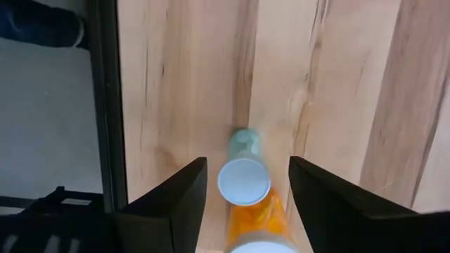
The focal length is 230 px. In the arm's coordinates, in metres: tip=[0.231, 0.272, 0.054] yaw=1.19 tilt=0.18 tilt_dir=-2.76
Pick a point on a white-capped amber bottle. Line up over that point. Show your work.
White-capped amber bottle: pixel (246, 193)
Going straight down, the gripper lands at: (254, 134)
Gap right in the picture ~ -0.002 m
Gap up in the picture ~ -0.024 m
Picture right, in the arm's axes = (cos(yaw), sin(yaw)) = (cos(1.19), sin(1.19)) = (0.372, 0.928)
Picture up, in the arm's axes = (-sin(yaw), cos(yaw)) = (-0.928, 0.372)
Move = gap right * picture right + gap up * picture up = -0.002 * (0.372, 0.928) + (-0.024) * (-0.928, 0.372) = (0.022, -0.011) m
Target = tip + move = (0.231, 0.272) + (0.022, -0.011) = (0.253, 0.261) m
Length of the move = sqrt(0.022**2 + (-0.011)**2) = 0.025 m
Lined up already (within 0.02 m)? 0.025 >= 0.02, so no
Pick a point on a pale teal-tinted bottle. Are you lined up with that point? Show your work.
Pale teal-tinted bottle: pixel (244, 143)
Going straight down, the gripper lands at: (254, 134)
Gap right in the picture ~ -0.007 m
Gap up in the picture ~ -0.005 m
Picture right, in the arm's axes = (cos(yaw), sin(yaw)) = (cos(1.19), sin(1.19)) = (0.372, 0.928)
Picture up, in the arm's axes = (-sin(yaw), cos(yaw)) = (-0.928, 0.372)
Move = gap right * picture right + gap up * picture up = -0.007 * (0.372, 0.928) + (-0.005) * (-0.928, 0.372) = (0.002, -0.008) m
Target = tip + move = (0.231, 0.272) + (0.002, -0.008) = (0.233, 0.264) m
Length of the move = sqrt(0.002**2 + (-0.008)**2) = 0.008 m
Lined up (within 0.02 m)? 0.008 < 0.02, so yes
